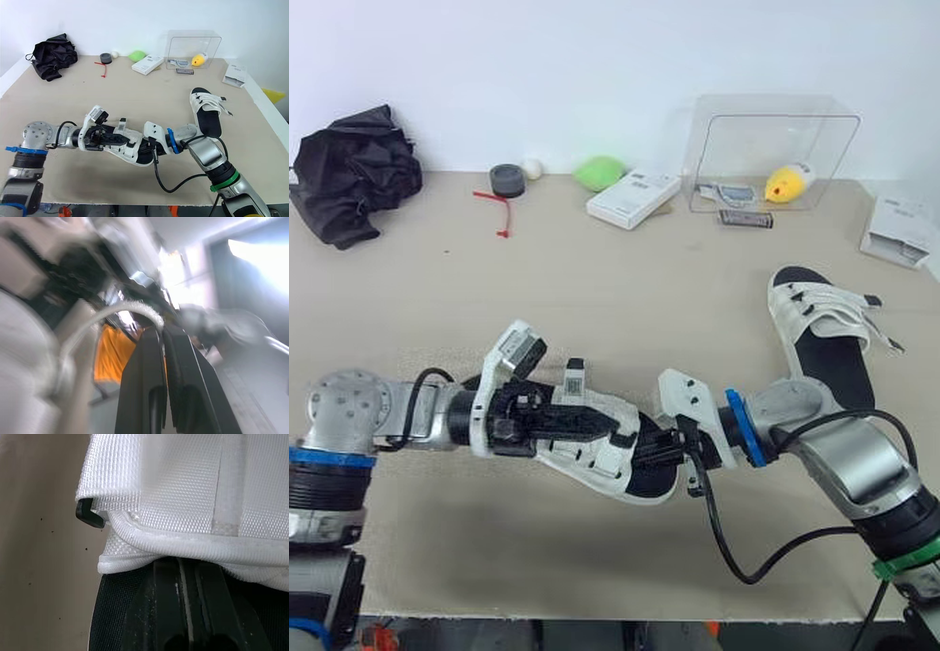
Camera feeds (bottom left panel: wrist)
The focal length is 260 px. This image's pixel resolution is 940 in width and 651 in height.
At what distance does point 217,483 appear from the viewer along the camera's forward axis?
0.07 meters

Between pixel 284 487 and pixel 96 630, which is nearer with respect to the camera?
pixel 284 487

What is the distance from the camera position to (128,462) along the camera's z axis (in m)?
0.07

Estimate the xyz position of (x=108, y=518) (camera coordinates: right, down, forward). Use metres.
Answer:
(-0.011, -0.007, 0.079)

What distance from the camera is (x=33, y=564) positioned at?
134 millimetres

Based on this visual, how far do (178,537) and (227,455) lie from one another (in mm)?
29

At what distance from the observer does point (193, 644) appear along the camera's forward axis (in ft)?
0.19

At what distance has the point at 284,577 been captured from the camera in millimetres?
76

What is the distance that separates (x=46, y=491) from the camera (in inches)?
6.07

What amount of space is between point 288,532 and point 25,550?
0.12m

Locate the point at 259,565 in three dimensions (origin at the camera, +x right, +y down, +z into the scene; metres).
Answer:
(0.033, 0.007, 0.072)

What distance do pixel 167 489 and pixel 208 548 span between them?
20 mm

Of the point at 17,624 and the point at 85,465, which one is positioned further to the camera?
the point at 17,624

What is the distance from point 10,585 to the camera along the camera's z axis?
0.13m

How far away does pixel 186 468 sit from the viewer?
0.07 m

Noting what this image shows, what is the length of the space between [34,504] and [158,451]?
0.345 ft

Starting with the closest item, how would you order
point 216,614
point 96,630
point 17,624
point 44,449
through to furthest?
1. point 216,614
2. point 96,630
3. point 17,624
4. point 44,449

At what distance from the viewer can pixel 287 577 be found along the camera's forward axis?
76 mm

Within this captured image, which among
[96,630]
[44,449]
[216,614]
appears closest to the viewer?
[216,614]

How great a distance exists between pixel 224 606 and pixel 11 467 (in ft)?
0.54

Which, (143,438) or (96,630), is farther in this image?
(96,630)

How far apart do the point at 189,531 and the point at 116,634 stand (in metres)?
0.04

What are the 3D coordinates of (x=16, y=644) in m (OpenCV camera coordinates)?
(-0.057, 0.046, 0.118)
